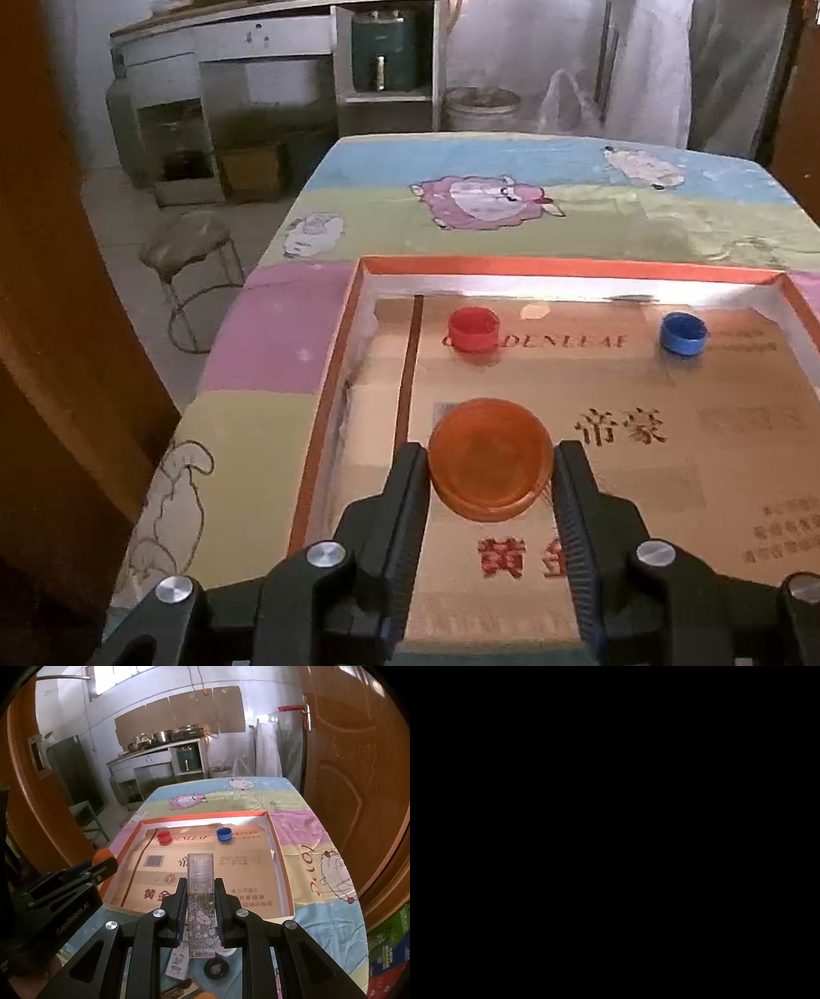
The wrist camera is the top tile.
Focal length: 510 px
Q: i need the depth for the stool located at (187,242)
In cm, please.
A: 116.3cm.
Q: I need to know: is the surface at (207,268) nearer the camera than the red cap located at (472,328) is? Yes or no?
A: No.
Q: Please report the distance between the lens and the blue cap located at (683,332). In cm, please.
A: 27.8cm.
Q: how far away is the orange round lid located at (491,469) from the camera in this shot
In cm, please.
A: 11.5cm.
